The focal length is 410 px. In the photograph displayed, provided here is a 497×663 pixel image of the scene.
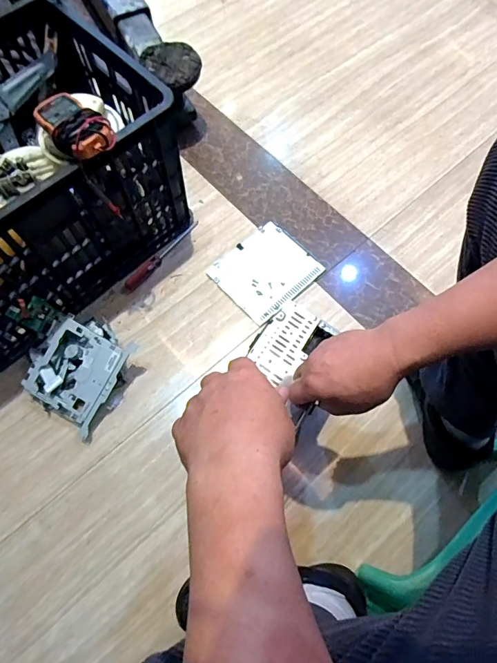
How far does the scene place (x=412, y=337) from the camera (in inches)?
14.18

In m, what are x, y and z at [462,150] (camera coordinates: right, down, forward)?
(0.487, -0.411, 0.931)

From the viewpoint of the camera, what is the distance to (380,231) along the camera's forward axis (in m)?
0.836

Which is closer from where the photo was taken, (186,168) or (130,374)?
(130,374)

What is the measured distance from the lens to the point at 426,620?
0.287 metres

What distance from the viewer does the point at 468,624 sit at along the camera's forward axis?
0.286 meters

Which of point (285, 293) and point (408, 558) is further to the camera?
point (285, 293)

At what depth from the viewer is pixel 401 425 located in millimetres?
696

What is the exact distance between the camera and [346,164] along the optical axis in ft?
2.967

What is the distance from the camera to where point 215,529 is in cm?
21.6

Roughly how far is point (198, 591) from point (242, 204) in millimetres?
774

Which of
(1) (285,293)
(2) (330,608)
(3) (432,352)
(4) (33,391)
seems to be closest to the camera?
(3) (432,352)

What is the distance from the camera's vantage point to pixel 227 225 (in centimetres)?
84.8

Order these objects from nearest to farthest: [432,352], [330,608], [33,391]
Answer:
[432,352] < [330,608] < [33,391]

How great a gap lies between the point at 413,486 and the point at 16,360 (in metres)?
0.719

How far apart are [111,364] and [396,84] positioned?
944mm

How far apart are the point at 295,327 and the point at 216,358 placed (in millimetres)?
237

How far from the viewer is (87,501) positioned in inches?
25.98

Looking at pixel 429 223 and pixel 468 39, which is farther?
pixel 468 39

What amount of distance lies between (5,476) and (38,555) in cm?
13.7

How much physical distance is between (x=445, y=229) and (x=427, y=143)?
0.231 m

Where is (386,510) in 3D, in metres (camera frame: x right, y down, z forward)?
(0.218, 0.282, 0.648)

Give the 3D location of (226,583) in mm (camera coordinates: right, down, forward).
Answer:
(-11, 122, 199)
